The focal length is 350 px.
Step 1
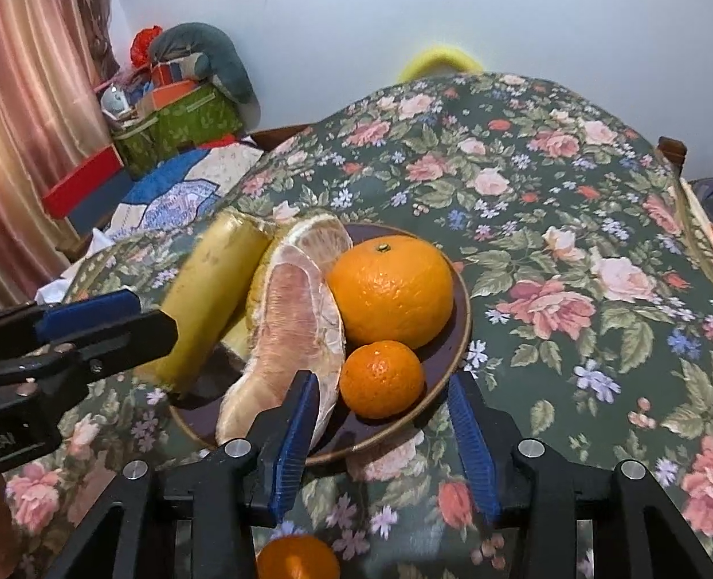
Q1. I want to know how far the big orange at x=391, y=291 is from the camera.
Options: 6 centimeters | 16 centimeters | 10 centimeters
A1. 16 centimeters

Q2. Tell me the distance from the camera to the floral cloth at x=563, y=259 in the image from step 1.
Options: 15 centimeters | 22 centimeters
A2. 22 centimeters

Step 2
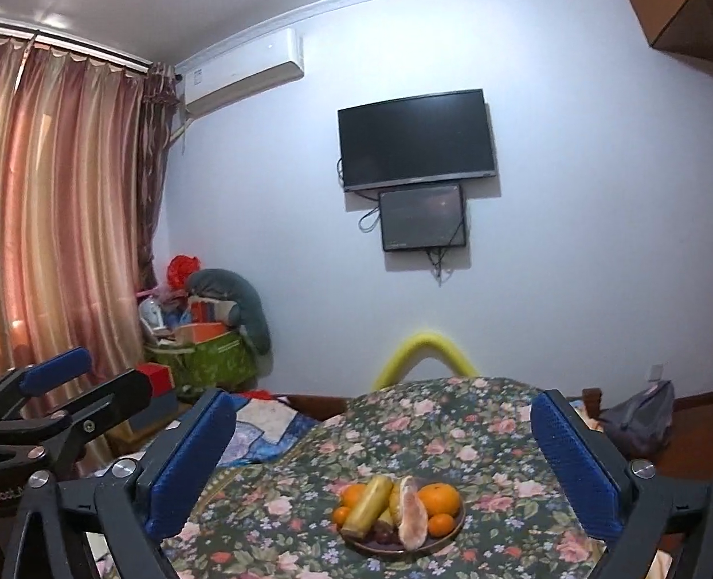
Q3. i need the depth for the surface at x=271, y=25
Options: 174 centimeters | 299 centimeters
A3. 174 centimeters

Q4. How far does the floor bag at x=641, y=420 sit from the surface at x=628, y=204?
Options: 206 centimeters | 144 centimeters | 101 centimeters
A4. 101 centimeters

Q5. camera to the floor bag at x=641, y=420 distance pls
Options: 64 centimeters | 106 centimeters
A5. 106 centimeters

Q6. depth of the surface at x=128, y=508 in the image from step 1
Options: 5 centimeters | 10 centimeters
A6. 5 centimeters

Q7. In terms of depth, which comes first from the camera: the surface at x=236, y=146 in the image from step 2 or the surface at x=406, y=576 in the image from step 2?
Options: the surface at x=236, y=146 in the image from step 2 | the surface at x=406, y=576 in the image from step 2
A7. the surface at x=406, y=576 in the image from step 2

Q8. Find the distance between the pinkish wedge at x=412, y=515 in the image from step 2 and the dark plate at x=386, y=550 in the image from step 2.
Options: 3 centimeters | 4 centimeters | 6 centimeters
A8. 6 centimeters

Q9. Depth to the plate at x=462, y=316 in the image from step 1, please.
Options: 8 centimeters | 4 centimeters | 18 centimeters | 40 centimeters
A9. 18 centimeters

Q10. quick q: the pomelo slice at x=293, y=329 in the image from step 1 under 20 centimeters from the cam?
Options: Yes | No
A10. Yes

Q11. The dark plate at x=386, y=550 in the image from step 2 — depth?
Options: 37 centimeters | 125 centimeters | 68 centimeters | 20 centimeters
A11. 37 centimeters

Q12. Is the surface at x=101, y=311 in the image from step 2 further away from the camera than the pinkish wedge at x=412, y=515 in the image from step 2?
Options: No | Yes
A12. Yes

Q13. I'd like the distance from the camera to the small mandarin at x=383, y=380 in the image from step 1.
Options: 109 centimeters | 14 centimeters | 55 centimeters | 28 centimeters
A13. 14 centimeters

